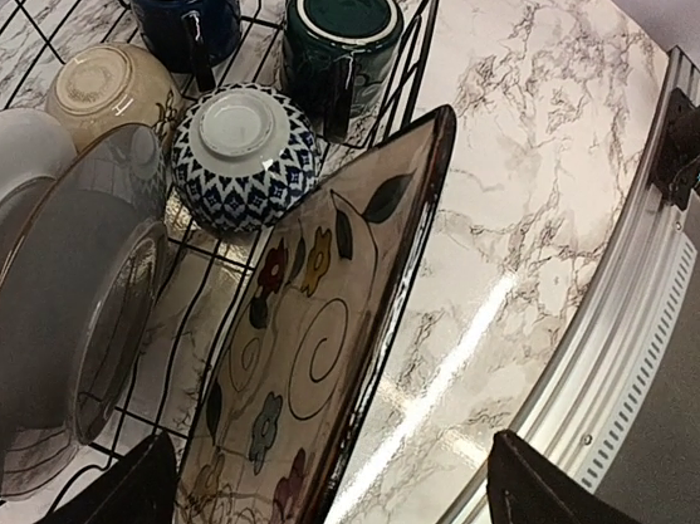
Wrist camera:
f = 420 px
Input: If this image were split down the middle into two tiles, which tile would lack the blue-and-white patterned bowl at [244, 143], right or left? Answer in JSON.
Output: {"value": "right"}
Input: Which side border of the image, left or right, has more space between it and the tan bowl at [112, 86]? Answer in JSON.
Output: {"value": "right"}
